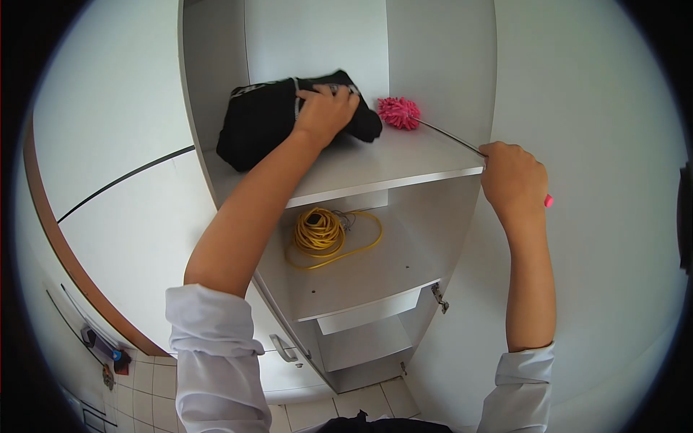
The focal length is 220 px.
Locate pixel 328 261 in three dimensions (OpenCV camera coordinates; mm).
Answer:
(-72, 121, 601)

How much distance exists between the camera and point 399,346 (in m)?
0.842

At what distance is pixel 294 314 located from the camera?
18.24 inches

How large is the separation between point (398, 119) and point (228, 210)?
42.8 centimetres

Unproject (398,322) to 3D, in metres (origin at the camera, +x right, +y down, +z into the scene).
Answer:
(0.192, 0.459, 0.880)

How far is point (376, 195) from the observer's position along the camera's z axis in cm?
80.2

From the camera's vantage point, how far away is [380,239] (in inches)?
26.31

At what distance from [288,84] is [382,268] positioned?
19.08 inches

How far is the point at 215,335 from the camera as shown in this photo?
121mm

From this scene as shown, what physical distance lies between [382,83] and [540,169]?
0.525 m

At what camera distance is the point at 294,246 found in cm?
63.7

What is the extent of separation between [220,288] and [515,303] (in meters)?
0.295

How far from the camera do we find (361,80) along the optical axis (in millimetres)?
543

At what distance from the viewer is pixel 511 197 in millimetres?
164

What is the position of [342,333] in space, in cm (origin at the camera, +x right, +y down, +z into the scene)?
(-5.3, 48.0, 83.2)

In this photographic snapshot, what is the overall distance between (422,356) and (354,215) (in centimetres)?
58.9

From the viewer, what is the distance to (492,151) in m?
0.200
